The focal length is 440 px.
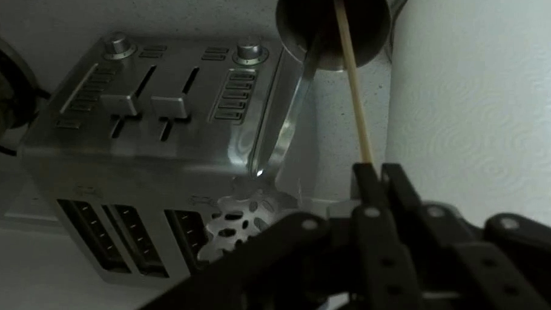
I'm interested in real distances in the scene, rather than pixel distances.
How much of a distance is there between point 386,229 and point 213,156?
27.0 cm

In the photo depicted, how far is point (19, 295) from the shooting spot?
0.61m

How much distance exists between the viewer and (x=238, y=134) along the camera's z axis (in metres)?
0.39

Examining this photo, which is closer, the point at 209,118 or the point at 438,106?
the point at 438,106

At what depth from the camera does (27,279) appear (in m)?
0.63

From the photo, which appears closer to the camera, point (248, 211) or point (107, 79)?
point (248, 211)

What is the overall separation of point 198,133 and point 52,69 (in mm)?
304

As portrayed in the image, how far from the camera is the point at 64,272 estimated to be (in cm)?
63.2

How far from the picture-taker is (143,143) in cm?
39.2

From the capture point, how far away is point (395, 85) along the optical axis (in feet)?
1.17

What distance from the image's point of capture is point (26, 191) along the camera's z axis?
699 millimetres

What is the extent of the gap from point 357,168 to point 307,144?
13.71 inches

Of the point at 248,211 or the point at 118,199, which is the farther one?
the point at 118,199

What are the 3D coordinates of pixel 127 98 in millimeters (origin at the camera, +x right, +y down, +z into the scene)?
(-130, -50, 397)

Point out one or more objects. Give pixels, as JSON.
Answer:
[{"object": "thin tan wooden stick", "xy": [352, 71]}]

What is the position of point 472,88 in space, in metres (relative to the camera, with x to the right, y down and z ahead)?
(0.130, -0.044, 0.287)

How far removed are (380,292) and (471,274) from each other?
0.069 feet

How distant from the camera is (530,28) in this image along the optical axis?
1.012 ft
